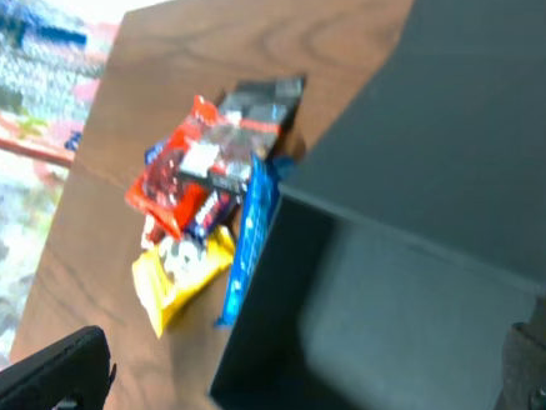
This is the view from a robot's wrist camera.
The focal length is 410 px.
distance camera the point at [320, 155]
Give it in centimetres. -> about 32.6 cm
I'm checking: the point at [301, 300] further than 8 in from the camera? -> yes
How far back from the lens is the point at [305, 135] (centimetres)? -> about 43.5 cm
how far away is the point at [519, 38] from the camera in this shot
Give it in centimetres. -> about 29.6 cm
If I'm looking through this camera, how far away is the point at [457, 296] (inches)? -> about 11.3 in
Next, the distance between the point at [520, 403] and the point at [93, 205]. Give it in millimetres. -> about 800 mm
